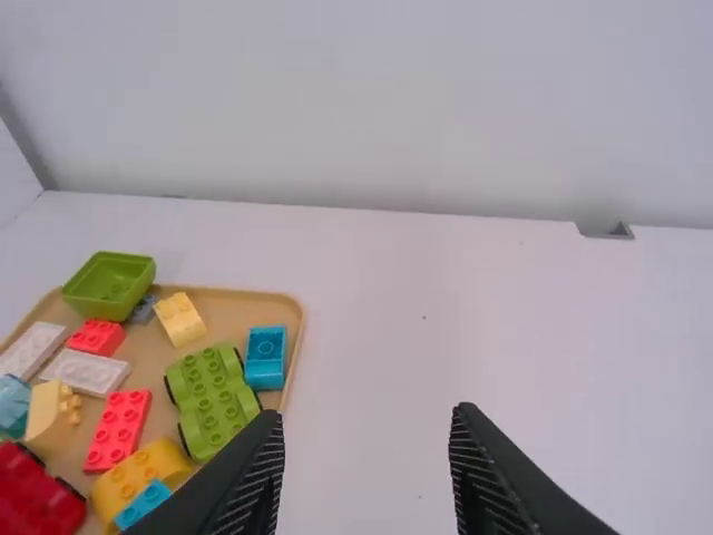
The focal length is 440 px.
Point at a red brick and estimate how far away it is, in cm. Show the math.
Position in the image: (117, 430)
Edges: (105, 471), (132, 390)
Span in pixels = sqrt((132 - 105)^2 + (471 - 390)^2) = 85 px
Real span ≈ 6.1 cm
Depth = focal length * real span / span in pixels = 440 * 6.1 / 85 = 31.6 cm
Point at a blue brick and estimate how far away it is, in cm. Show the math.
Position in the image: (265, 357)
Edges: (265, 327), (265, 390)
Span in pixels = 390 - 327 = 63 px
Real span ≈ 5.6 cm
Depth = focal length * real span / span in pixels = 440 * 5.6 / 63 = 39.1 cm
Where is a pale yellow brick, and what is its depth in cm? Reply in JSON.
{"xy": [179, 318], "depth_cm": 40.2}
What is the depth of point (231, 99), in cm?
51.6
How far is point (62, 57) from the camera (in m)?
0.500
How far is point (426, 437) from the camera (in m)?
0.346
